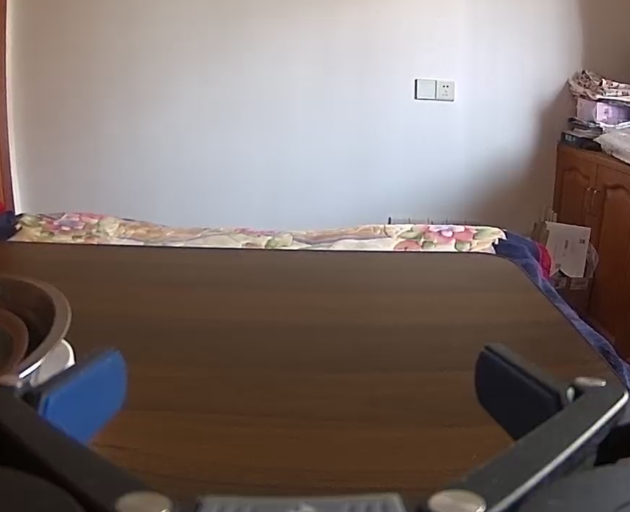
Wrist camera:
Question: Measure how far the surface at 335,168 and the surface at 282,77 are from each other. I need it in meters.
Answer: Just about 0.44 m.

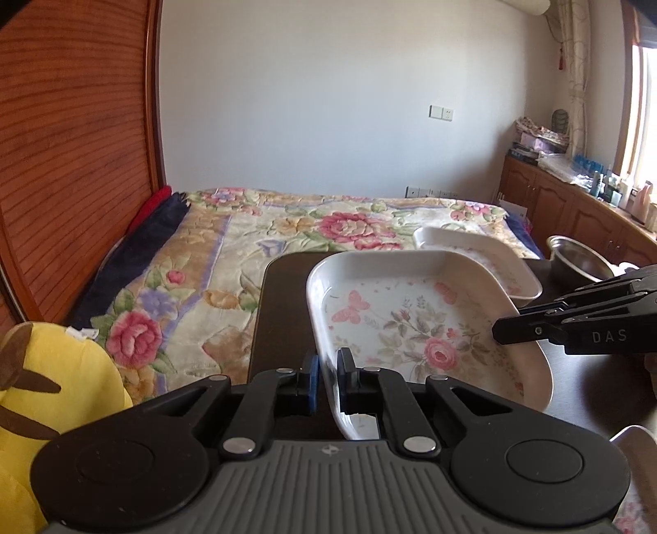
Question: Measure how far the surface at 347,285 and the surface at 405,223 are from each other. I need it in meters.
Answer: Just about 0.99 m.

